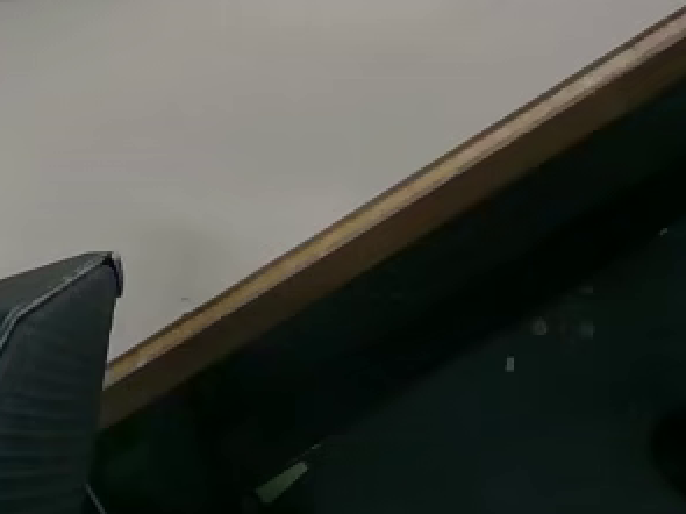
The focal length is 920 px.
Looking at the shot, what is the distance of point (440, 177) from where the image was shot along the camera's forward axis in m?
0.127

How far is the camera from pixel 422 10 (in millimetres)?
131

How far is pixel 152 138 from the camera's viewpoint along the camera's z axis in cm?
13.8

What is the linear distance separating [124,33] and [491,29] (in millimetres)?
56

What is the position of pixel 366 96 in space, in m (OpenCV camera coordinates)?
(0.003, -0.023, 0.132)

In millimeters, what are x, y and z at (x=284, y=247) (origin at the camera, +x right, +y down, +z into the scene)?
(-8, -1, 131)

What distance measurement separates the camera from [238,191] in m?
0.134

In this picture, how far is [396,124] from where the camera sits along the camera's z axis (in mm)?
130

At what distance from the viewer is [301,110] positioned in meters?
0.133

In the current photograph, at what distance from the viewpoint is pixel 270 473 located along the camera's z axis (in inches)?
28.05

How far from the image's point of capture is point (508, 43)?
0.422 feet

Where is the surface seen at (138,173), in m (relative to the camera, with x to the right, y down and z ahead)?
(-0.031, -0.013, 0.137)

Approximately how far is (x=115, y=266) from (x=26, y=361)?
2.9cm

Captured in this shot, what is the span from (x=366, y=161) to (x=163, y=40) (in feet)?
0.122

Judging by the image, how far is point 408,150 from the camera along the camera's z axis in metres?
0.130
